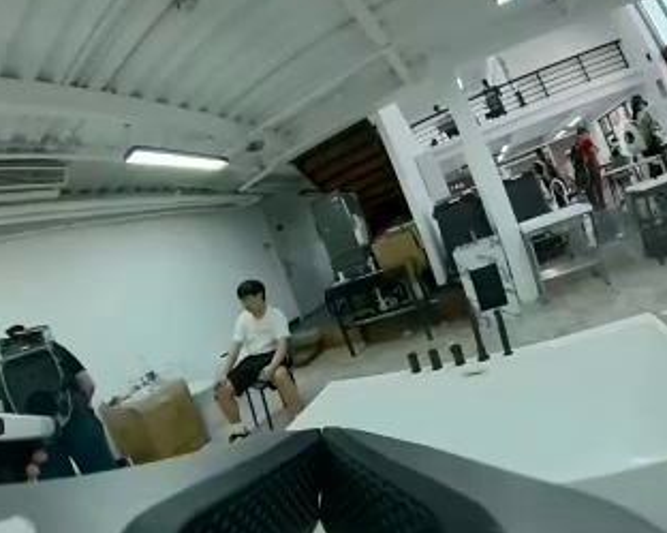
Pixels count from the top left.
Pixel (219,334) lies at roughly 4.8m from the camera.
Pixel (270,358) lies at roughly 3.0m from the camera.
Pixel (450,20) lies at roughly 2.9m from the camera.
